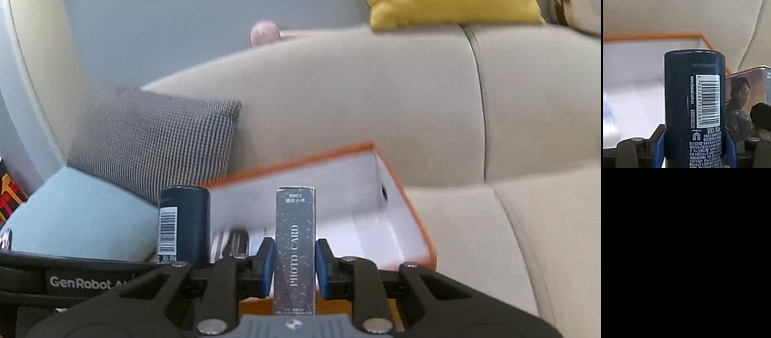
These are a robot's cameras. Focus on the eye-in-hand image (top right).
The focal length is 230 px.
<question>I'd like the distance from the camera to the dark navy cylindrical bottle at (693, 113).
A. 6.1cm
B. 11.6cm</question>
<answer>B</answer>
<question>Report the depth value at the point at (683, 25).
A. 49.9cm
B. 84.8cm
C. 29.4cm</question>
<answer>A</answer>
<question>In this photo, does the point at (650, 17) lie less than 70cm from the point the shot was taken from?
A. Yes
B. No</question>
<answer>A</answer>
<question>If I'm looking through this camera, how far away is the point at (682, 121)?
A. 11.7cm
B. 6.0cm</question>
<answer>A</answer>
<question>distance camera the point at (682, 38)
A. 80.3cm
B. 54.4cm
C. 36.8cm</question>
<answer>C</answer>
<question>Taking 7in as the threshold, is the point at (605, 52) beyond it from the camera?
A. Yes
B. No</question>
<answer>A</answer>
